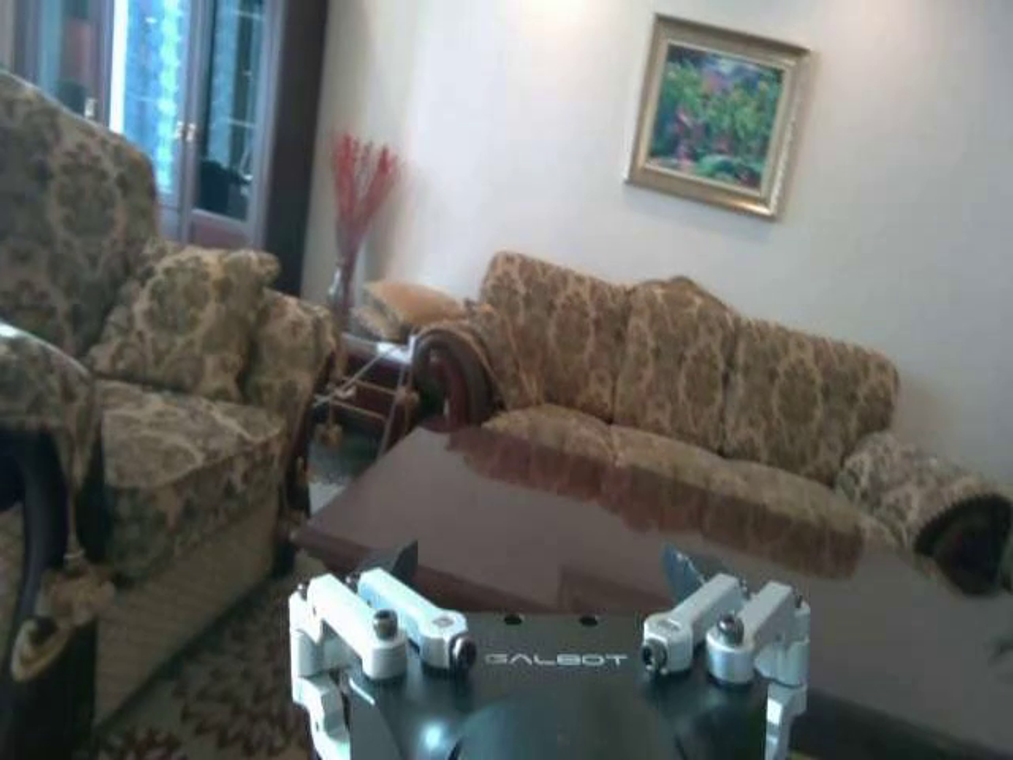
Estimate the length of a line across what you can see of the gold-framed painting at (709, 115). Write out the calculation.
Actual size ≈ 77.6 cm
Opposite edges: (641, 102), (795, 133)
Size in pixels = √((795 − 641)² + (133 − 102)²) = 157 px
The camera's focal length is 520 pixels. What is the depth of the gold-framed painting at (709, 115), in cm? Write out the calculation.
Depth = focal length × actual size / size in pixels = 520 × 77.6 / 157 = 257.0 cm
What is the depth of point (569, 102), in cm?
274.3
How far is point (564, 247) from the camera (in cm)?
280.9
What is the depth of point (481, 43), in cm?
279.0
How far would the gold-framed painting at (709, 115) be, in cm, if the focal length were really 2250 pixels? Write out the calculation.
Depth = focal length × actual size / size in pixels = 2250 × 77.6 / 157 = 1112.1 cm
